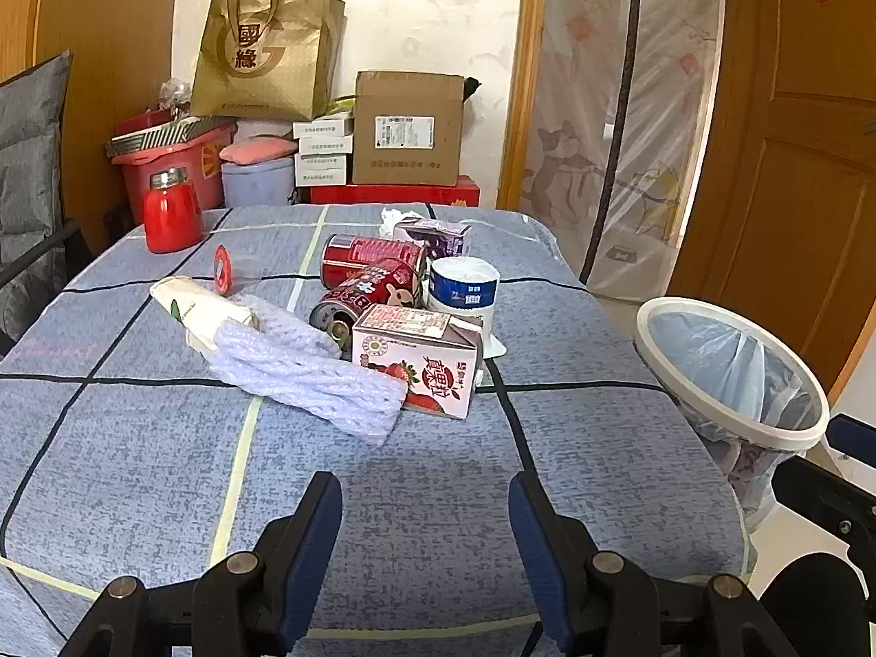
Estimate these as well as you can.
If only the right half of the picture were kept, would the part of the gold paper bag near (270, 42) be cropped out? Yes.
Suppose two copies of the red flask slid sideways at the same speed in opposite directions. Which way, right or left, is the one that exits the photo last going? Right.
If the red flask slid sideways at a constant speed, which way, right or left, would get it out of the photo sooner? Left.
